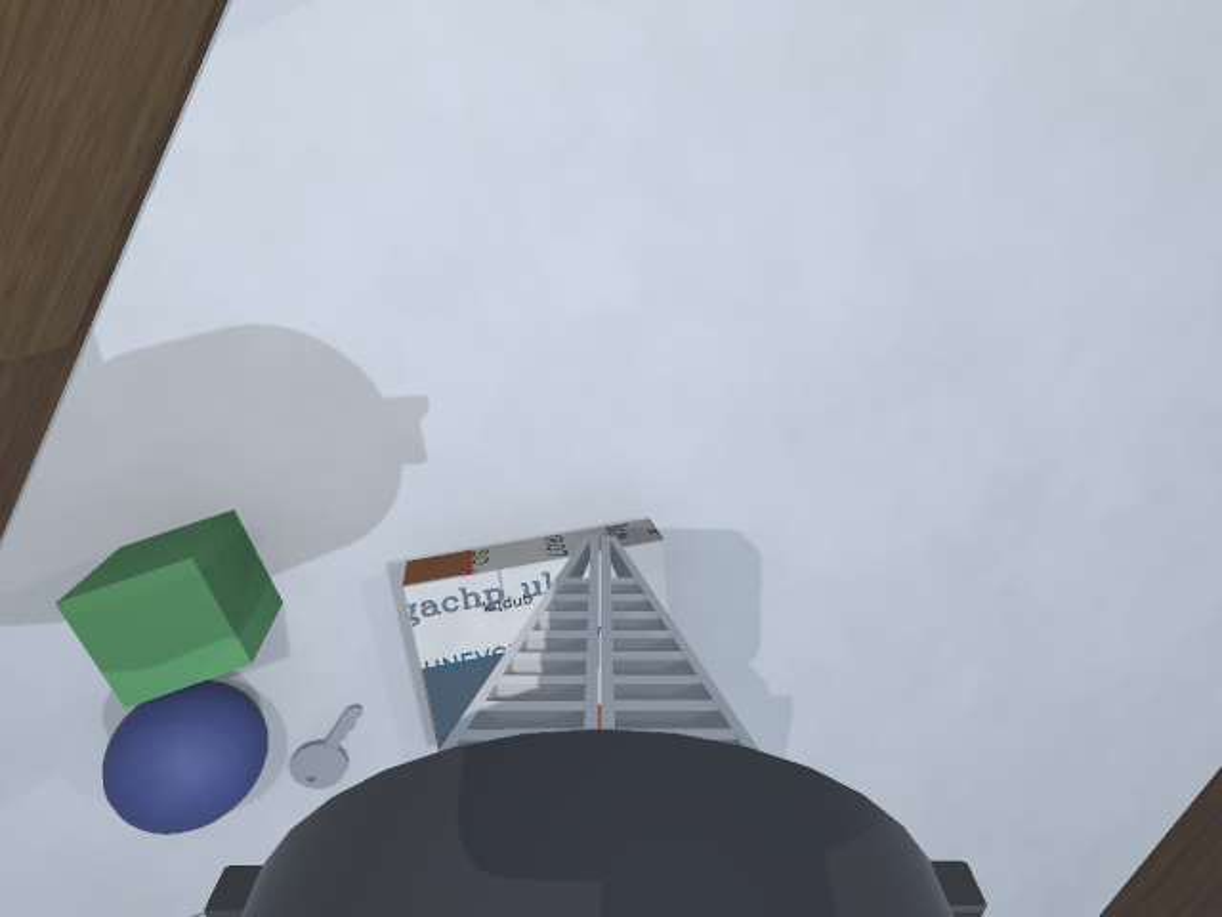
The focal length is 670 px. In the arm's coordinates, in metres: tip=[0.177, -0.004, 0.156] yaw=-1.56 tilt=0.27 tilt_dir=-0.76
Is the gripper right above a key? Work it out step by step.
Key: pixel (325, 755)
Where the gripper would land: (538, 410)
Error right in the image ≈ -0.104 m
Error up in the image ≈ -0.159 m
Image right, in the arm's axes = (cos(yaw), sin(yaw)) = (cos(-1.56), sin(-1.56)) = (0.011, -1.000)
Image up, in the arm's axes = (-sin(yaw), cos(yaw)) = (1.000, 0.011)
Move = error right × image right + error up × image up = -0.104 × (0.011, -1.000) + (-0.159) × (1.000, 0.011) = (-0.160, 0.102) m
Target = tip + move = (0.177, -0.004) + (-0.160, 0.102) = (0.017, 0.098) m
Distance to move = √((-0.160)² + 0.102²) = 0.190 m
Lined up (within 0.02 m)? 0.190 ≥ 0.02, so no
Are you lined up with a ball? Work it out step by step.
Ball: pixel (186, 757)
Where the gripper would land: (538, 410)
Error right in the image ≈ -0.139 m
Error up in the image ≈ -0.114 m
Image right, in the arm's axes = (cos(yaw), sin(yaw)) = (cos(-1.56), sin(-1.56)) = (0.011, -1.000)
Image up, in the arm's axes = (-sin(yaw), cos(yaw)) = (1.000, 0.011)
Move = error right × image right + error up × image up = -0.139 × (0.011, -1.000) + (-0.114) × (1.000, 0.011) = (-0.116, 0.138) m
Target = tip + move = (0.177, -0.004) + (-0.116, 0.138) = (0.061, 0.134) m
Distance to move = √((-0.116)² + 0.138²) = 0.180 m
Lined up (within 0.02 m)? 0.180 ≥ 0.02, so no
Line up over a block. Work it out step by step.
Block: pixel (174, 608)
Where the gripper would land: (538, 410)
Error right in the image ≈ -0.135 m
Error up in the image ≈ -0.055 m
Image right, in the arm's axes = (cos(yaw), sin(yaw)) = (cos(-1.56), sin(-1.56)) = (0.011, -1.000)
Image up, in the arm's axes = (-sin(yaw), cos(yaw)) = (1.000, 0.011)
Move = error right × image right + error up × image up = -0.135 × (0.011, -1.000) + (-0.055) × (1.000, 0.011) = (-0.056, 0.134) m
Target = tip + move = (0.177, -0.004) + (-0.056, 0.134) = (0.121, 0.130) m
Distance to move = √((-0.056)² + 0.134²) = 0.145 m
Lined up before moving (within 0.02 m)? 0.145 ≥ 0.02, so no
